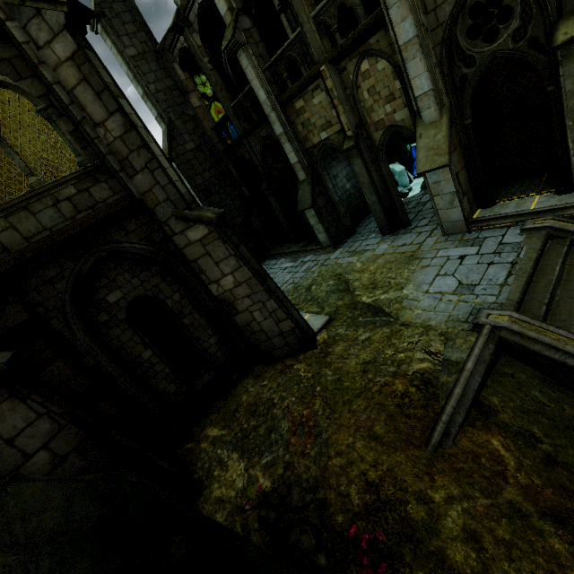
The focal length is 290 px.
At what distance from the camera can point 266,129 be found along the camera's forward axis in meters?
13.4

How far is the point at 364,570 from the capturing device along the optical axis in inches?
136

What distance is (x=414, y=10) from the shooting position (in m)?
7.25

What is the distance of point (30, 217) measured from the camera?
5391 mm

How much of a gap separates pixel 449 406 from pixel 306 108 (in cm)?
1140

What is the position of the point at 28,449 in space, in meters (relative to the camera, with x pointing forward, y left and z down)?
(4.07, 3.67, 2.31)

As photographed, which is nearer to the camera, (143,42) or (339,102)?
(339,102)

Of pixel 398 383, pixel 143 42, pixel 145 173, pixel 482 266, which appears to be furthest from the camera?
pixel 143 42

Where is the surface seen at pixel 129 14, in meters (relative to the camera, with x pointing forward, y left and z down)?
(13.80, 7.57, -13.09)

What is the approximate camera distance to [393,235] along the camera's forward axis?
470 inches

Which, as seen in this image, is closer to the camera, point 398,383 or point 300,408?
point 398,383

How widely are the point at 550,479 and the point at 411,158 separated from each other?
88.4 ft

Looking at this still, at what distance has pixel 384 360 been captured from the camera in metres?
6.30

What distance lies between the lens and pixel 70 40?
16.6 ft

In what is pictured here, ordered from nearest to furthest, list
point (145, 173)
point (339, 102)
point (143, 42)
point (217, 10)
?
point (145, 173), point (339, 102), point (217, 10), point (143, 42)

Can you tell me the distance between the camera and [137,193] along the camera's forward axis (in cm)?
612

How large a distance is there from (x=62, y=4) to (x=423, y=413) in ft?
30.6

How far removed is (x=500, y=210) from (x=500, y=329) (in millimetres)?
5032

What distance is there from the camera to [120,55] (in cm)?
1373

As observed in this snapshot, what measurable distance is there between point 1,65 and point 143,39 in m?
12.4

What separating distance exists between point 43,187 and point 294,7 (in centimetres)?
955

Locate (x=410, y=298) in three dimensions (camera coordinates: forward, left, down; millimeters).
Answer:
(8031, -3451, 314)
